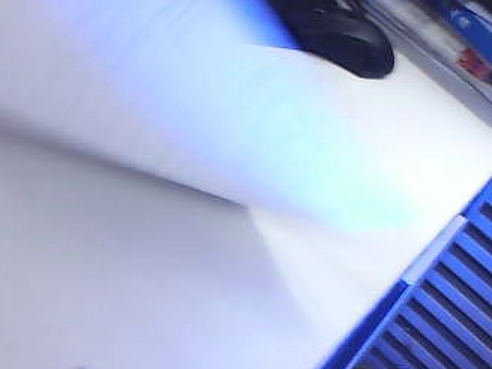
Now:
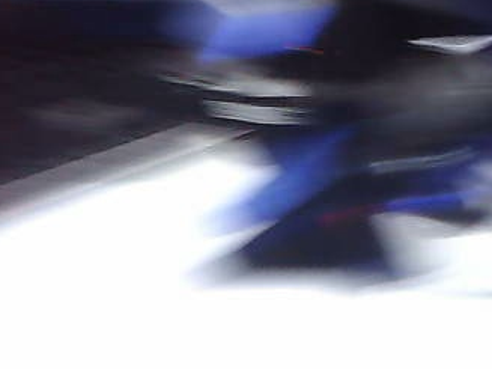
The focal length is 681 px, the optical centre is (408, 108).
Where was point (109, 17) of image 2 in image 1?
out of view
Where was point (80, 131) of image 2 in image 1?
out of view
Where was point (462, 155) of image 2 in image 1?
moved
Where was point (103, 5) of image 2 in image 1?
out of view
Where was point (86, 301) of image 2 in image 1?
out of view
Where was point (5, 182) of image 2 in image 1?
out of view
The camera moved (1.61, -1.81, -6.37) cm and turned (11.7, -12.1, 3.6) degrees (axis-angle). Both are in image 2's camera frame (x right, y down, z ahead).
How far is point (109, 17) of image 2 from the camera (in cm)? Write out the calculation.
Match in image 1: out of view, so can't triangulate
Estimated depth: about 63.5 cm
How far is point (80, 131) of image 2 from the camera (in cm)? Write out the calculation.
Match in image 1: out of view, so can't triangulate
Estimated depth: about 53.1 cm
